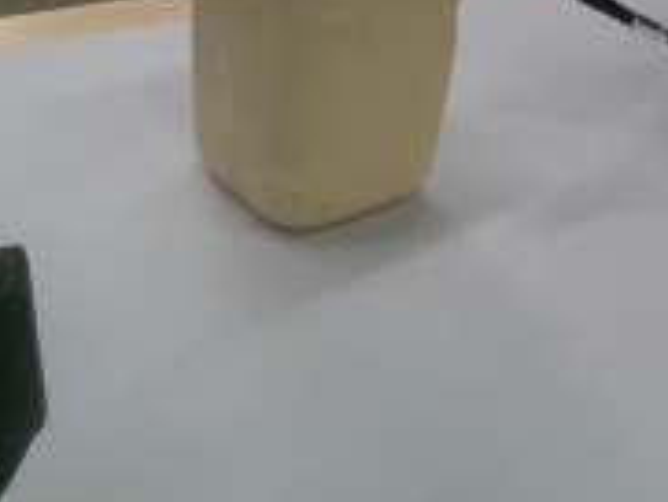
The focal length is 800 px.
Find the real distance, not the image one, between the spot at [573, 119] and the spot at [131, 123].
Answer:
~226 mm
Please tell me the depth of the spot at [71, 57] as seen from the camera.
Answer:
~423 mm
Distance between the spot at [256, 153] and the spot at [71, 57] please
Answer:
~184 mm
The spot at [489, 201] from the spot at [367, 42], distance?
Answer:
~107 mm
How far off is the spot at [256, 153] from whoever took this picture?
Answer:
~294 mm
how far away is the spot at [489, 201] from the camera in this shot
Answer:
~345 mm
